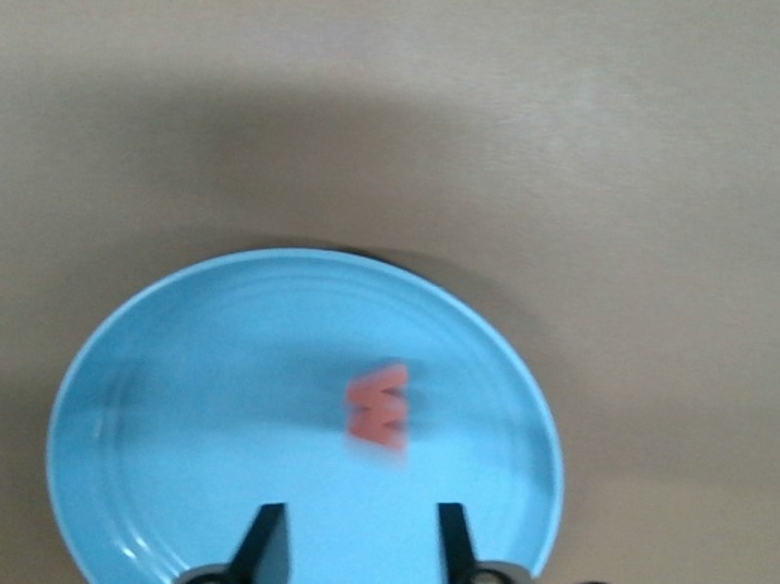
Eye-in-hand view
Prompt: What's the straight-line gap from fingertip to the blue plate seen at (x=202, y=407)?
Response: 0.100 m, roughly.

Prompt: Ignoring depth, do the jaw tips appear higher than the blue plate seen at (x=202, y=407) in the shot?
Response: No.

